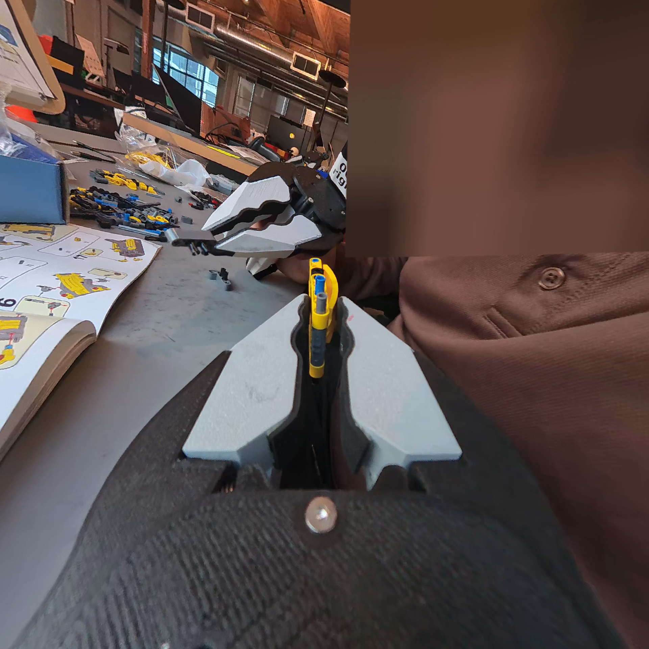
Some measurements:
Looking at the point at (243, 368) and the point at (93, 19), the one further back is the point at (93, 19).
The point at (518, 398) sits 161 mm from the camera.
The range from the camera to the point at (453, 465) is 61 mm.
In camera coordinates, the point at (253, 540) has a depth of 47 mm.
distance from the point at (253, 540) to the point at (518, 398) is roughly 170 mm
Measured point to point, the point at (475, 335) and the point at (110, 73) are 7247 mm apart.
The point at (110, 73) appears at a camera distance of 4649 mm.
